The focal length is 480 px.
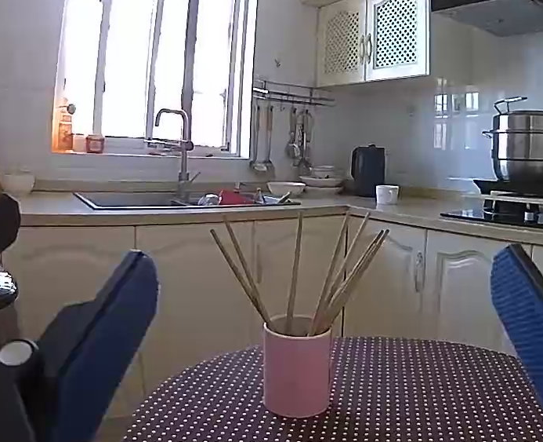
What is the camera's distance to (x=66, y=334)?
0.09 m

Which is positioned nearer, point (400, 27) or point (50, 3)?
point (50, 3)

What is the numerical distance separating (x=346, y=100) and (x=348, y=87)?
0.20 m

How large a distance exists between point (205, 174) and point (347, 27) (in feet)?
3.30

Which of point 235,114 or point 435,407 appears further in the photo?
point 235,114

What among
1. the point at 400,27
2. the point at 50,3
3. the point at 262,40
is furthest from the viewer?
the point at 262,40

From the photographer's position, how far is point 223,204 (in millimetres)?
1820

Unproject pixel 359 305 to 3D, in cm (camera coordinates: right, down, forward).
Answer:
(34.1, 34.2, 188.2)

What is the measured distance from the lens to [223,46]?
229.0 centimetres

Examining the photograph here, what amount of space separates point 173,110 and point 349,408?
1696 mm

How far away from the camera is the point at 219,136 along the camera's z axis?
233.8 cm

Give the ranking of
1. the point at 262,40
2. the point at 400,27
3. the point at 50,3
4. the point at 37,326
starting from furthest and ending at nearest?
the point at 262,40
the point at 400,27
the point at 50,3
the point at 37,326

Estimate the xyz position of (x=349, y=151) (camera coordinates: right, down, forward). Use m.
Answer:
(0.426, -0.377, 2.596)

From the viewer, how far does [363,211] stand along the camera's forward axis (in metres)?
1.84

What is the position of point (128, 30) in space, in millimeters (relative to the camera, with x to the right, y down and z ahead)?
(-670, -831, 1984)

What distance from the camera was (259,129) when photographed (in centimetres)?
231.3

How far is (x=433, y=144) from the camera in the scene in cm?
221.2

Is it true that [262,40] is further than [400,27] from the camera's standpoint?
Yes

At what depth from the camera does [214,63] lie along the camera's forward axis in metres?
2.28

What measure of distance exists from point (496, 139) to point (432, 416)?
4.209ft

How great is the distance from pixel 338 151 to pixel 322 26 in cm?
67.7

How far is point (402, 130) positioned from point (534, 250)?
126.2cm

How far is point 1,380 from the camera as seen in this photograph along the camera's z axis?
2.90 inches
